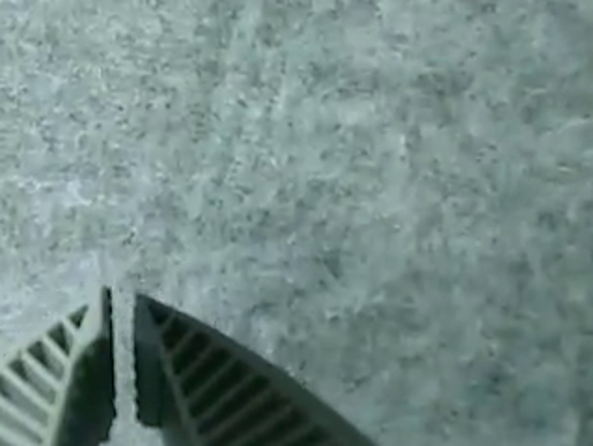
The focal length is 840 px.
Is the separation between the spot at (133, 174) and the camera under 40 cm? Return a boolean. true
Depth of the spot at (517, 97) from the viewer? 16.2 cm
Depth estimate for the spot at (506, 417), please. 15.8 cm
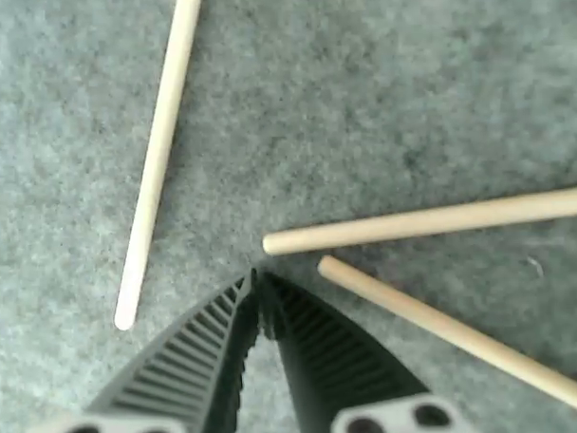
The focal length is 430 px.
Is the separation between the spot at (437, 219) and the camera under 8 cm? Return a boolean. false
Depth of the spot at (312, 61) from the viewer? 9.9 cm
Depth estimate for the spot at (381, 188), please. 10.3 cm
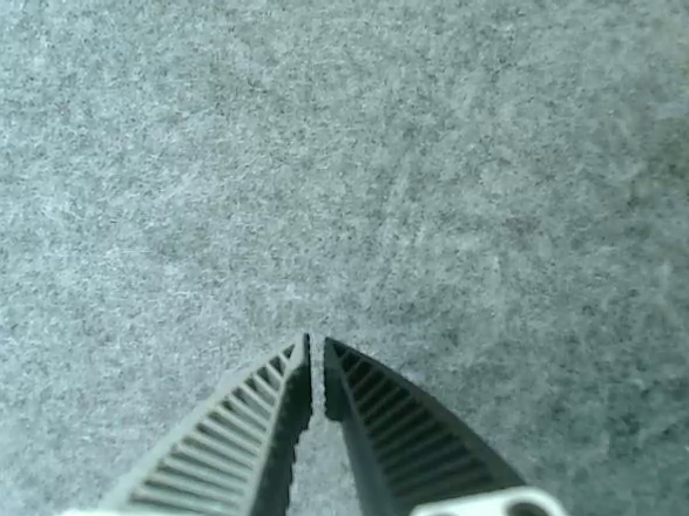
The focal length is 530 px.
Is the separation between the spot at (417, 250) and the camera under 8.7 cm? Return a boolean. false
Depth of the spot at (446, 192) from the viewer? 16.3 cm
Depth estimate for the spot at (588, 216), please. 15.6 cm
